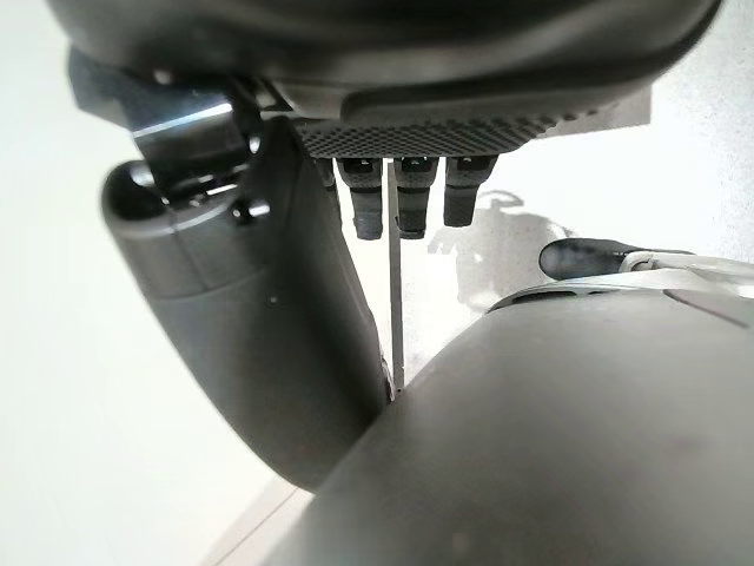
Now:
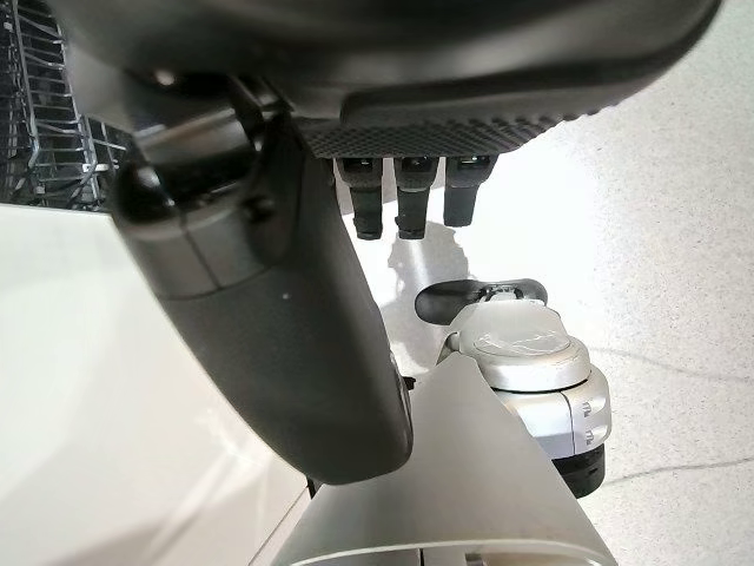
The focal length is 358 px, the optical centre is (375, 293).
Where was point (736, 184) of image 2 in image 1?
out of view
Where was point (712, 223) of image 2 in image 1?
out of view
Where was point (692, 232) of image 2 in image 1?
out of view
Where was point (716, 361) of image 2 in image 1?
out of view
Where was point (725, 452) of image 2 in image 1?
out of view
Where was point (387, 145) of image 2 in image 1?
on the gripper
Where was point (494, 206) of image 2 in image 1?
[671, 166]
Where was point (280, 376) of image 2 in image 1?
on the gripper
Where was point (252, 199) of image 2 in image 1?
on the gripper
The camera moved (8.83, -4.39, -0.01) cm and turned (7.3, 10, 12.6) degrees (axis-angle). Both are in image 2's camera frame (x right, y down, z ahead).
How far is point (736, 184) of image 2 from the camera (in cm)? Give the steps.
Same point in image 1: out of view, so can't triangulate
Estimated depth ~ 55.0 cm
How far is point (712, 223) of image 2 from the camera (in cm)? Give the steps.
Same point in image 1: out of view, so can't triangulate
Estimated depth ~ 56.0 cm
